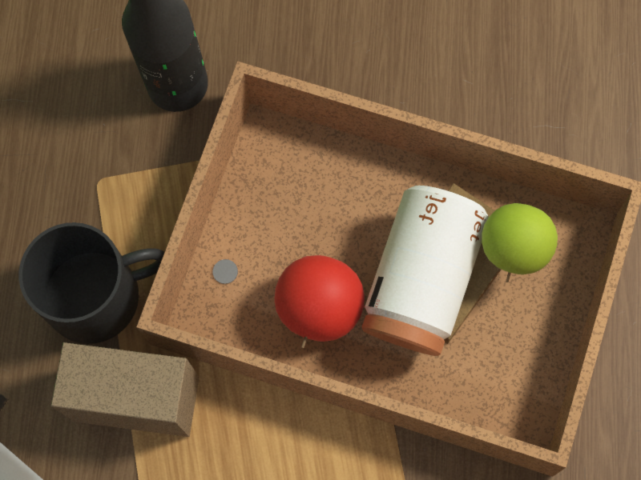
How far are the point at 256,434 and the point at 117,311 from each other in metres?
0.166

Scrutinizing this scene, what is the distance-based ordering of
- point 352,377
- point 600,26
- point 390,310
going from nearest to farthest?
point 390,310 → point 352,377 → point 600,26

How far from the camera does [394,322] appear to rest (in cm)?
109.5

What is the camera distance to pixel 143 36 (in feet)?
3.611

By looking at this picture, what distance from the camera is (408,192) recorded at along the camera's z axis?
3.705 ft

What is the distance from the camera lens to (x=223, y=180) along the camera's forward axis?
1221 millimetres

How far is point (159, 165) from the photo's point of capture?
123.2 cm

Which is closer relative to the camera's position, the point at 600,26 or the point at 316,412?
the point at 316,412

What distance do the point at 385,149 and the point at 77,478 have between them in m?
0.414

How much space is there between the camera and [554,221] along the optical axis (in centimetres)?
120.1

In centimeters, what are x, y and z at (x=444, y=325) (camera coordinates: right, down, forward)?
(10.5, 7.3, 110.3)

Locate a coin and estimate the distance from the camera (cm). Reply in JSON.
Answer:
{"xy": [225, 271], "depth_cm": 119.4}

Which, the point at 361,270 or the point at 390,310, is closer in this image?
the point at 390,310

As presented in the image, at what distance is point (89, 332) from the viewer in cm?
114.1

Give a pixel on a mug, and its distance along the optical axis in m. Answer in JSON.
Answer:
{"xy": [83, 282], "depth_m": 1.196}

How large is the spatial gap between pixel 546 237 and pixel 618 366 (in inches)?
6.34

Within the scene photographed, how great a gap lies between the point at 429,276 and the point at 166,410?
247 mm

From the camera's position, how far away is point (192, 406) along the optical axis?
3.782ft

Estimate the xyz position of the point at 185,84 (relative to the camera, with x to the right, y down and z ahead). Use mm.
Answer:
(-124, -144, 1194)
